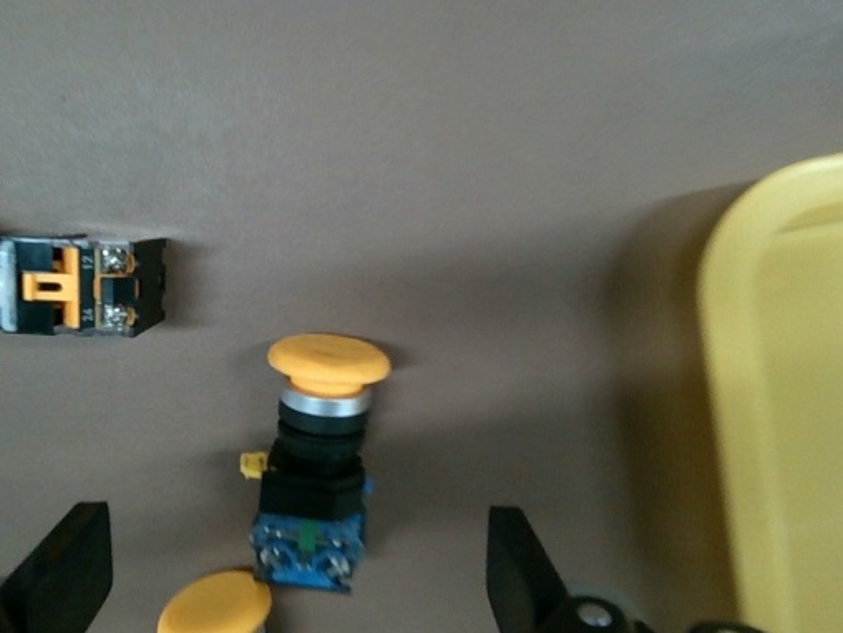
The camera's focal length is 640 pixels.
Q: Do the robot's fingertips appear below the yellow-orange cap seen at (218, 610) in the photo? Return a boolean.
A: False
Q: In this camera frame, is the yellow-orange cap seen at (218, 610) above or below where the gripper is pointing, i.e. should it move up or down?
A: down
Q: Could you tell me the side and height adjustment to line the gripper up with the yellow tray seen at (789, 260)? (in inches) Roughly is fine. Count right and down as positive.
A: [+6, -2]
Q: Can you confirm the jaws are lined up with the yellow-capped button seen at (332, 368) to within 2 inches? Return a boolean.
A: True
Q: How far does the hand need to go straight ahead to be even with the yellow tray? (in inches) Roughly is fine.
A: 2
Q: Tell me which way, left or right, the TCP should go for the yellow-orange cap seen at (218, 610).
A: left
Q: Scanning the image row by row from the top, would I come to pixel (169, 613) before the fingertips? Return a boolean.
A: False
